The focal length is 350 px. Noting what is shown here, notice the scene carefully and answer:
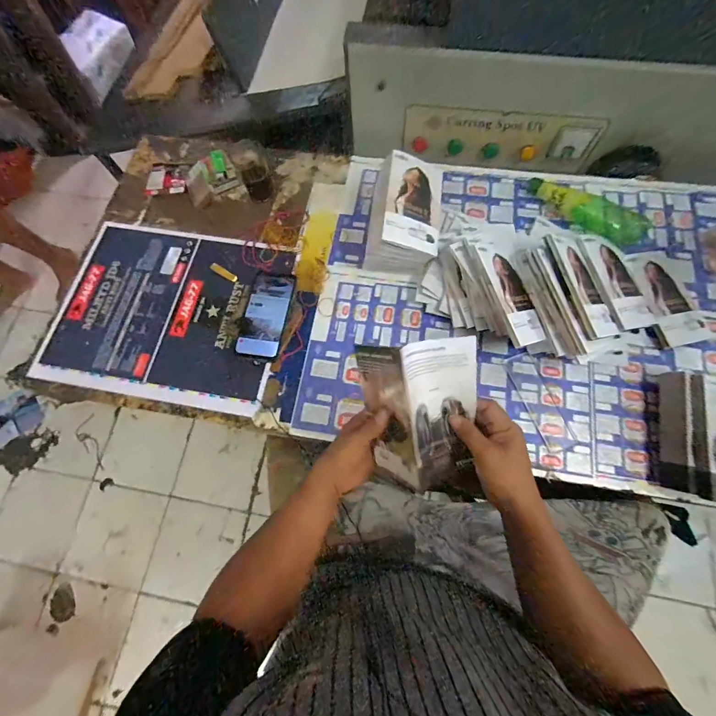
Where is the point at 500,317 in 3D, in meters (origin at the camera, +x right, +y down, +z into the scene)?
(0.224, -0.064, 0.548)

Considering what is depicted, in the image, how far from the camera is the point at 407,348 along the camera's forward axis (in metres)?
0.380

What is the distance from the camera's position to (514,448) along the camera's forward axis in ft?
1.297

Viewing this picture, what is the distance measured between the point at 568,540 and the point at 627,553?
0.263 feet

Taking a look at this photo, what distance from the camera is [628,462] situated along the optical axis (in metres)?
0.542

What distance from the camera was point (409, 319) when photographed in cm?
62.6

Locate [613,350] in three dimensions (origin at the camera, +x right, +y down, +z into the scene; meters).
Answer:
(0.432, -0.013, 0.589)

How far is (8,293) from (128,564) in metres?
1.257

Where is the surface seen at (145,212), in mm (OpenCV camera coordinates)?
(-437, -300, 717)

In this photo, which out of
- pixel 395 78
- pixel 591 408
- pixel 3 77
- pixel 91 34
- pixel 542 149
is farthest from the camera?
pixel 91 34

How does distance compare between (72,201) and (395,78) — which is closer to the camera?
(395,78)

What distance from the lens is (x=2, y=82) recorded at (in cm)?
150.7

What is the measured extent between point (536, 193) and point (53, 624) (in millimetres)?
1827

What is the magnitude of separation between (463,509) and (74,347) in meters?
0.725

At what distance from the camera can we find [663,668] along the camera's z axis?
41.16 inches

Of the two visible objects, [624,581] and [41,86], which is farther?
[41,86]

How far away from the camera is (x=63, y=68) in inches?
65.02

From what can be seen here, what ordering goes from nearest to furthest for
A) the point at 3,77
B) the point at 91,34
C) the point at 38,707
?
the point at 38,707
the point at 3,77
the point at 91,34

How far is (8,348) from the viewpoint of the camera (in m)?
1.475

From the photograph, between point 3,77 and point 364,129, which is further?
point 3,77

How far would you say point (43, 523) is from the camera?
122.8 cm

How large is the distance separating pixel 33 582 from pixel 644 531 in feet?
5.620

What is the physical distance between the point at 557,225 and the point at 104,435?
1567 mm
